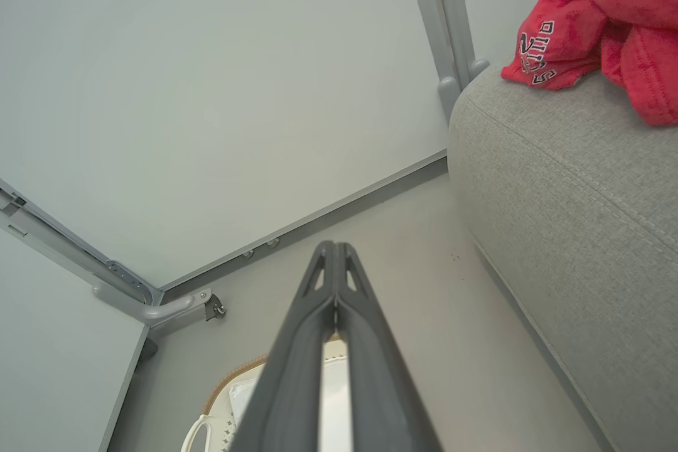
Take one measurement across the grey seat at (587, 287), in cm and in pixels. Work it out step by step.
Real size ≈ 31.1 cm
Edge pixels: (587, 76), (587, 407)
Apparent size = 407 − 76 = 331 px
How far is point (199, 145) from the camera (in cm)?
71.3
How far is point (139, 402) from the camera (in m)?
0.840
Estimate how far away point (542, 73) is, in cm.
27.4
